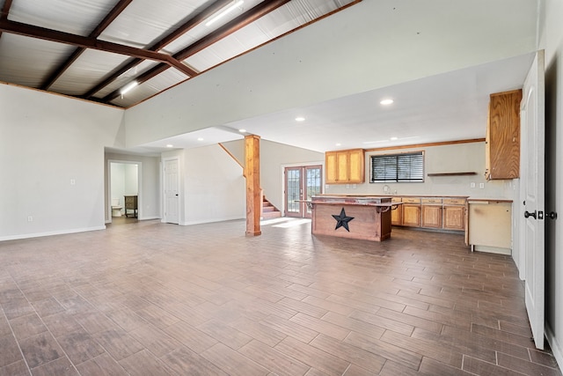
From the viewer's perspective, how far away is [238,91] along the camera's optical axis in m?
4.59

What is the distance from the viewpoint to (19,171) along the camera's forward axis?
19.1 feet

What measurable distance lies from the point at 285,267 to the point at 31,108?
6.90 metres

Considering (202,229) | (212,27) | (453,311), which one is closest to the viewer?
(453,311)

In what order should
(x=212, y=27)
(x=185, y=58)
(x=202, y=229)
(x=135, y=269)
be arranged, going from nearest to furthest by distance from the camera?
(x=135, y=269) < (x=212, y=27) < (x=185, y=58) < (x=202, y=229)

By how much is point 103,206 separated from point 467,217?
28.0ft

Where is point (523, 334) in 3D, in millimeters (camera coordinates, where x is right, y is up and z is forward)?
(1801, -1085, 1938)

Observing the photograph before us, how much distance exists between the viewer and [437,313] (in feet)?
7.44

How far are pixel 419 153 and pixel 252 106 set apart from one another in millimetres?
5077

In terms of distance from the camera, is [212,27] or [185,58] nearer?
[212,27]

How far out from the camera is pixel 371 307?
7.80 ft

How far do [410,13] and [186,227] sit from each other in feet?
22.7

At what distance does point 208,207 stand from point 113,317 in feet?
21.4

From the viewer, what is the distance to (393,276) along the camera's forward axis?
127 inches

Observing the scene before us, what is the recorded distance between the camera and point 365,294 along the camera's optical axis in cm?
267

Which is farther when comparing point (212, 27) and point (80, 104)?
point (80, 104)

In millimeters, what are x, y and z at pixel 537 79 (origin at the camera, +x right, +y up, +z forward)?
(1835, 774, 1865)

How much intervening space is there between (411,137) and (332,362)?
5.72 meters

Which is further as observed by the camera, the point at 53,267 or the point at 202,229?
the point at 202,229

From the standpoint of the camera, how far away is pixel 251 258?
4.10 metres

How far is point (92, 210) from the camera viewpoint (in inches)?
275

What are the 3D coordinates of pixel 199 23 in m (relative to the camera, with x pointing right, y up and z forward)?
(-1.43, 2.85, 4.52)

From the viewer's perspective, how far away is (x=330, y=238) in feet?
18.6
